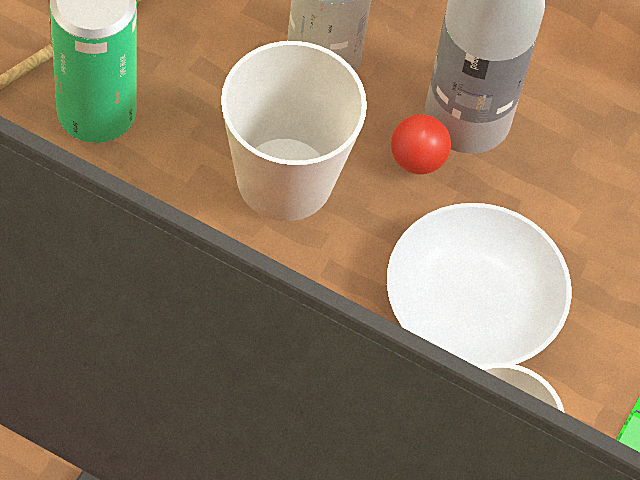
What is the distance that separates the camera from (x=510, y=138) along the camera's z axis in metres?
1.48

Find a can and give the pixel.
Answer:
(94, 67)

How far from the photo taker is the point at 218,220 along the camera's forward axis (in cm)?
143.1

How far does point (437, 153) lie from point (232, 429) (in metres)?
0.41

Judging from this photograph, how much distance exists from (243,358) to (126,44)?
41.3 cm

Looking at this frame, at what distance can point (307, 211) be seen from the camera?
4.681ft

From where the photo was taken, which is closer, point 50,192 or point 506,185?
point 50,192

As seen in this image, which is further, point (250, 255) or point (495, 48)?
point (495, 48)

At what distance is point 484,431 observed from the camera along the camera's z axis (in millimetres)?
930

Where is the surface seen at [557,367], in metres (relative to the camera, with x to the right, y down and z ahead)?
(0.152, 0.082, 1.399)

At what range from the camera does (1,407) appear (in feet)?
4.00

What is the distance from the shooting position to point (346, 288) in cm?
141.5

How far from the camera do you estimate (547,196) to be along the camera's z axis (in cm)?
145.8

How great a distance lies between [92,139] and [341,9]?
187mm

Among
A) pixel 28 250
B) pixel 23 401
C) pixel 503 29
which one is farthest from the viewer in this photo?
pixel 503 29

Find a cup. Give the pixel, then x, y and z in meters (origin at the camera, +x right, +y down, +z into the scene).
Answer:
(292, 124), at (-0.018, -0.077, 1.447)

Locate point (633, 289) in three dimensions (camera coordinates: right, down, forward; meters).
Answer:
(0.205, 0.032, 1.430)

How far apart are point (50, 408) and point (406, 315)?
294mm

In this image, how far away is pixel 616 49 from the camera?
4.980 feet
